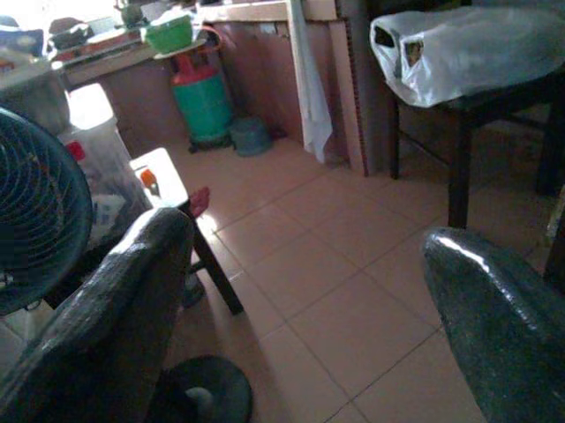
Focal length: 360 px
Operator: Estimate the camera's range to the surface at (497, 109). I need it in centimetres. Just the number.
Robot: 89.4
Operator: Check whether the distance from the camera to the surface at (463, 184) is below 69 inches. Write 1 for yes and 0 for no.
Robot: 1
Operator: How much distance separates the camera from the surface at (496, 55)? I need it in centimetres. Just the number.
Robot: 86.2
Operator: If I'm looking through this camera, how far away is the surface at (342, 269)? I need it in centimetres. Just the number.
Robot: 110.2
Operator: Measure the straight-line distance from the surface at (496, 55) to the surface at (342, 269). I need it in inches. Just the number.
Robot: 27.0
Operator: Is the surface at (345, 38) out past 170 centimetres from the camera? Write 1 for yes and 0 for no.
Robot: 0
